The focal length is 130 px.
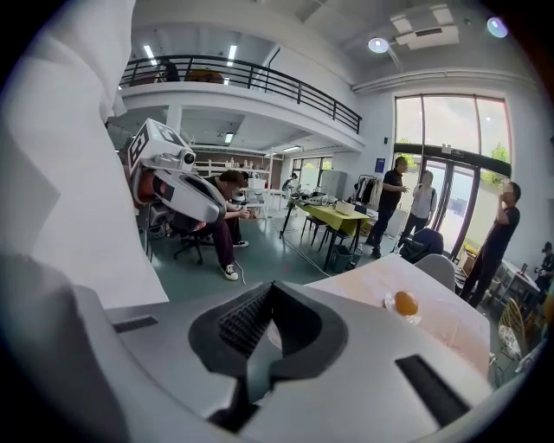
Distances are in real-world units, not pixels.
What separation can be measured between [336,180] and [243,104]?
3.869 meters

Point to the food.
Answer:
(405, 303)

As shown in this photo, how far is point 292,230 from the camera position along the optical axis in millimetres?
2760

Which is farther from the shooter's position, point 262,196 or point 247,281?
point 262,196

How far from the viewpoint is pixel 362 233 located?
306.0 centimetres

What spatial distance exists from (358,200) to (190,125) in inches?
229.11

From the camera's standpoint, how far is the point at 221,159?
18.463 ft

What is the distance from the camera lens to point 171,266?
50.17 inches

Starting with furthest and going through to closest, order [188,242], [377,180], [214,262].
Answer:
[377,180] > [188,242] > [214,262]

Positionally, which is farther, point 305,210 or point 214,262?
point 305,210

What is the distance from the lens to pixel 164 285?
1003 millimetres

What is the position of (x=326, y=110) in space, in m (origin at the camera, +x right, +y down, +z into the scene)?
(1.443, -3.178, 3.023)

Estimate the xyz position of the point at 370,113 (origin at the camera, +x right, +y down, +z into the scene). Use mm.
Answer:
(3181, -3616, 3171)

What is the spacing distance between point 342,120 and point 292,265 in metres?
4.508

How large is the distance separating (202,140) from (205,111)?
252.4 cm

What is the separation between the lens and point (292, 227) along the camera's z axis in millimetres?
2900

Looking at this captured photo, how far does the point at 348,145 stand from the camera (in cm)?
351.3

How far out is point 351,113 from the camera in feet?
10.906
